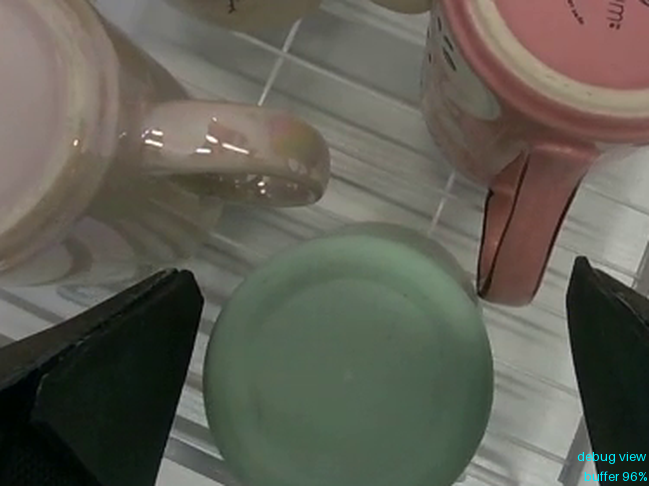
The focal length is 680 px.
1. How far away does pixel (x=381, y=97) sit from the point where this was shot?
31.6 cm.
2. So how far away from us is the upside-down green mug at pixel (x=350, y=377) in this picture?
14.3 cm.
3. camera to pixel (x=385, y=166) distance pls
31.4 cm.
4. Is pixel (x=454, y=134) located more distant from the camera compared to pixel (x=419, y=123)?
No.
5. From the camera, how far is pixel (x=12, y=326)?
32.4 cm.
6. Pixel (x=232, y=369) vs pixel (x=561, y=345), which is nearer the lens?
Pixel (x=232, y=369).
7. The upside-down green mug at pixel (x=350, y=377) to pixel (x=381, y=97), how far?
20.0 cm.
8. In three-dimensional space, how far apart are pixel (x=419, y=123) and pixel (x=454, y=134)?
10.3 cm.
